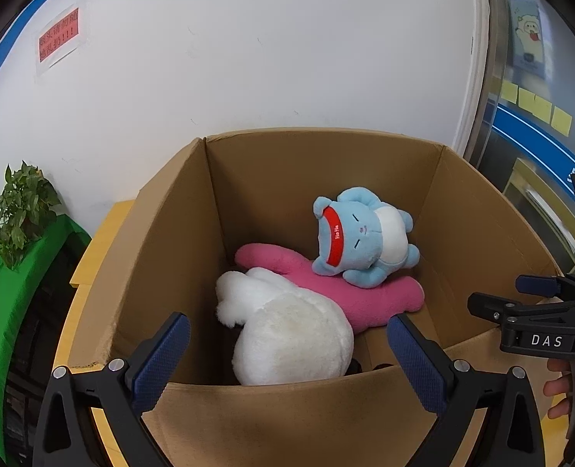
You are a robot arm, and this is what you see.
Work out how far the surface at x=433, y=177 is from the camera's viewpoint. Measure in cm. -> The depth of the surface at x=433, y=177 is 41.2 cm.
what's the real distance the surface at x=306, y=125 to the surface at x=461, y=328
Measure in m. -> The 3D distance between the surface at x=306, y=125 and the surface at x=461, y=328 comes to 0.643 m.
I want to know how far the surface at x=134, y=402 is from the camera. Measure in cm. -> The distance between the lens and the surface at x=134, y=402 is 5.3 cm.
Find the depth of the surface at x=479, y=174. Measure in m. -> The range from the camera to the surface at x=479, y=174 is 0.286 m.
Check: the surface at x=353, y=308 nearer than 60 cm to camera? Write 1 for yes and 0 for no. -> 1
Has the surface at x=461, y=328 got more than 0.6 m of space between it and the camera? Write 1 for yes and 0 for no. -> 0
